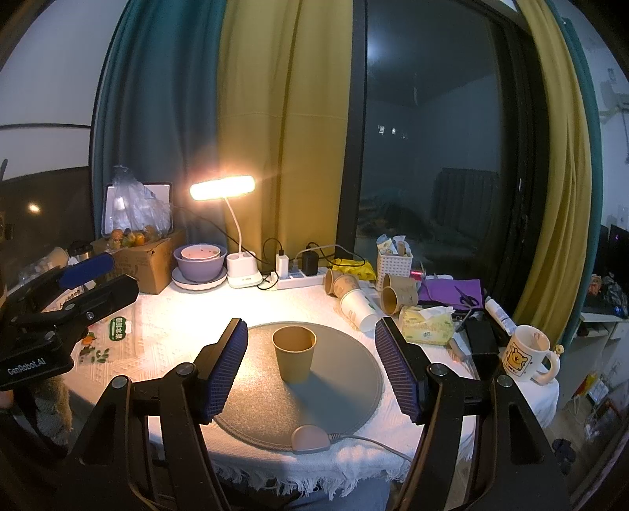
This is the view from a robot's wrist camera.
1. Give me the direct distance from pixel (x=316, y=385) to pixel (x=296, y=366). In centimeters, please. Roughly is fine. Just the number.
5
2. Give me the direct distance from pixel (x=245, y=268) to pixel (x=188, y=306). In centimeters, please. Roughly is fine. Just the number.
22
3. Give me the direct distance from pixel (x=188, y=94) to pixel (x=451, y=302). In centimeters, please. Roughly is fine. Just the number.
93
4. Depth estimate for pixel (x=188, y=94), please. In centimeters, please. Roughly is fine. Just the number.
50
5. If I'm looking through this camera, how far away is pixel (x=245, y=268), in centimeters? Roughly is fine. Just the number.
72
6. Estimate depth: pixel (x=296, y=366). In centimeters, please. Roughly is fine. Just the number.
35
